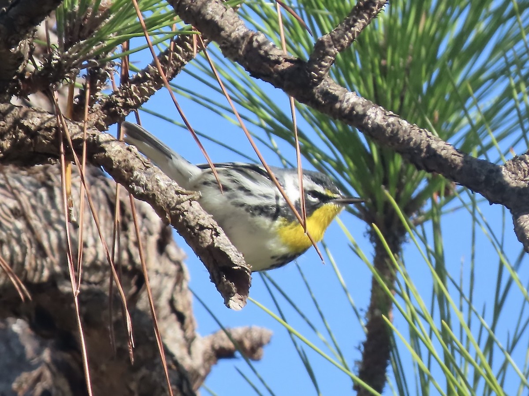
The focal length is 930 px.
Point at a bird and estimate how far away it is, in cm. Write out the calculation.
Position in the image: (253, 201)
Edge pixels: (126, 140), (322, 233)
Apparent size = √((322 − 126)² + (233 − 140)²) = 217 px
Real size ≈ 10.8 cm
Depth = focal length × real size ÷ apparent size = 930 × 10.8 ÷ 217 = 46.3 cm
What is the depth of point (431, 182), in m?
0.372
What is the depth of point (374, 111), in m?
0.270
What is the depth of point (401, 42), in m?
0.357
